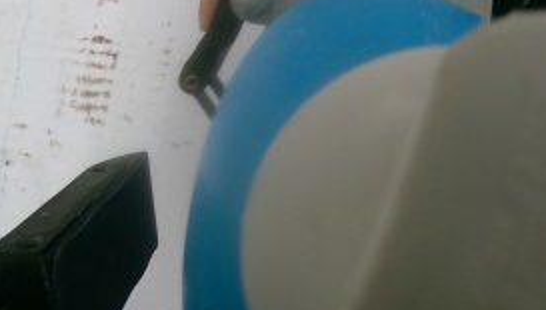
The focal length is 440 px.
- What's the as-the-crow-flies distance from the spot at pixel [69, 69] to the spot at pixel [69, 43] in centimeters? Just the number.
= 2.1
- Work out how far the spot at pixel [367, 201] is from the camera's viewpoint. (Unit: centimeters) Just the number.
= 6.3
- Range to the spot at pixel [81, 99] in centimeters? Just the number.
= 35.8
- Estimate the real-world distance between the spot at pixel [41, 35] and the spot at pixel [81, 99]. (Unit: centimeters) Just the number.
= 6.2
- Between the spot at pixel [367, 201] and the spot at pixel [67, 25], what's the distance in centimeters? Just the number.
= 36.4
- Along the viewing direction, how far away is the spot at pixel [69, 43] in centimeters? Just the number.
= 35.8
